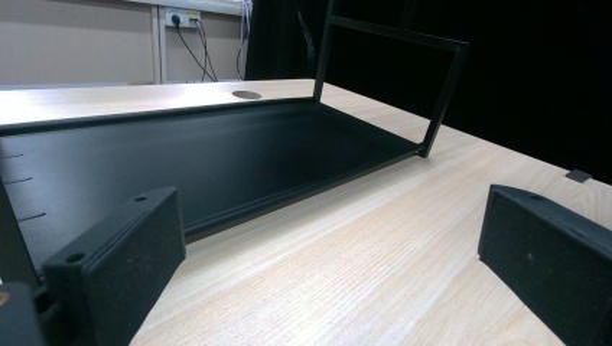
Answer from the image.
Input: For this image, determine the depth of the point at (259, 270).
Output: 18.3 cm
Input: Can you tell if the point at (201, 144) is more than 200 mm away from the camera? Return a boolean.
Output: true
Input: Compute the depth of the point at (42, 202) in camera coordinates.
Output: 19.6 cm
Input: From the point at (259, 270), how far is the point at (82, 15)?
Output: 161.2 cm
